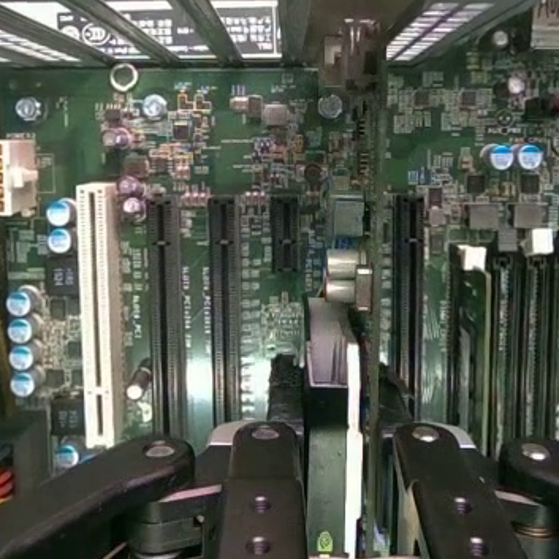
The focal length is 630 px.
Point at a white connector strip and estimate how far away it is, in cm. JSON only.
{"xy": [100, 276], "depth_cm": 19.8}
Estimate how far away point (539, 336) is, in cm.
21.3
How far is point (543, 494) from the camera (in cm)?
9.4
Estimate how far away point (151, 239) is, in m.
0.207
